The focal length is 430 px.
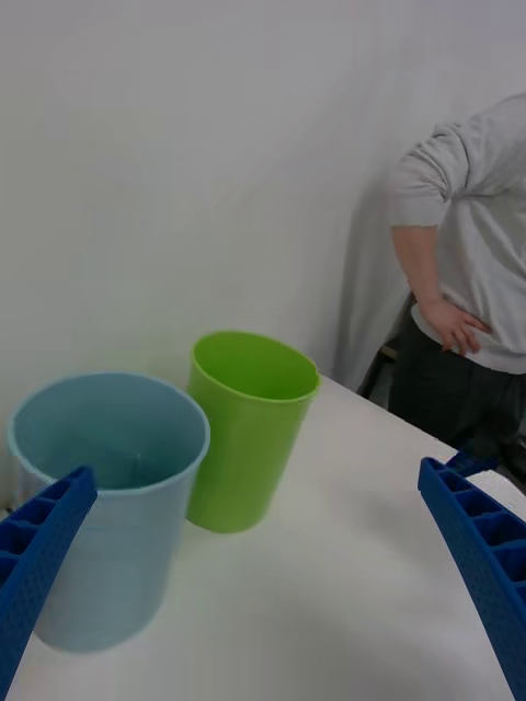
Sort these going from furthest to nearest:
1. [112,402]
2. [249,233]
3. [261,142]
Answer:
[249,233] > [261,142] > [112,402]

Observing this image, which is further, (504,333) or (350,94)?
(504,333)

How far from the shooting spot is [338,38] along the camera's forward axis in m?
0.649

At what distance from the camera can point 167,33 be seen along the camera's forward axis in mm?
444

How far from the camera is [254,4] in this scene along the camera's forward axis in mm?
510

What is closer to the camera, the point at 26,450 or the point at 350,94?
the point at 26,450

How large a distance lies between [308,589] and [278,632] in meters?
0.069

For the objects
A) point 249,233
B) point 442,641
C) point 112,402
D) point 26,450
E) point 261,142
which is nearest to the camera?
point 26,450

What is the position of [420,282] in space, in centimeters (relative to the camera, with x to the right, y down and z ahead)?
(33.5, -15.0, 90.6)

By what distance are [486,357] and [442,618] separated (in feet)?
2.154

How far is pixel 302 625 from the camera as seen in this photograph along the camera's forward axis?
1.578ft

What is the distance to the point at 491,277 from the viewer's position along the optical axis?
37.64 inches

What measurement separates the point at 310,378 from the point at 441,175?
1.730 ft

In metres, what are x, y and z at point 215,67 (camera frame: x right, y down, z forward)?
(-0.055, -0.338, 0.505)

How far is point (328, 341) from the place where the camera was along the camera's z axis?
115.9 centimetres

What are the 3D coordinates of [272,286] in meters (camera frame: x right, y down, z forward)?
(0.020, -0.125, 0.812)

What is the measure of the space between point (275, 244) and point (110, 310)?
1.111 ft

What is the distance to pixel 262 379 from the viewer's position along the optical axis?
0.635 meters

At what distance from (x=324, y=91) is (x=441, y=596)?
758mm

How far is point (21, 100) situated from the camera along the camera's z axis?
0.368 m

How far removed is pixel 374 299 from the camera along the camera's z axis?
130.4 cm

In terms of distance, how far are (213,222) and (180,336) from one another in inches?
7.03
